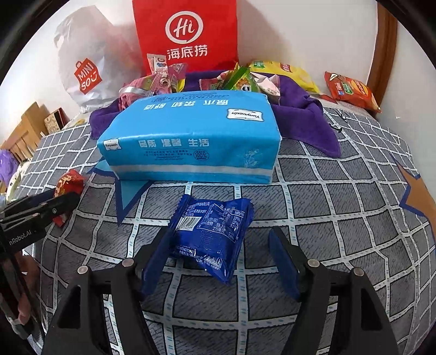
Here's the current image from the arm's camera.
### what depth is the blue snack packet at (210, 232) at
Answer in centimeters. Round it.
10 cm

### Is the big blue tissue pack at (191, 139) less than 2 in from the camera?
nope

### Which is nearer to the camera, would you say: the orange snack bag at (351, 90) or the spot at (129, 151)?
the spot at (129, 151)

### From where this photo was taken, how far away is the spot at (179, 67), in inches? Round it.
10 in

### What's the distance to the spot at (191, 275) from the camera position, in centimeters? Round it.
10 cm

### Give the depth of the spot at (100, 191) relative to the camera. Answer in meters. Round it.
0.15 m

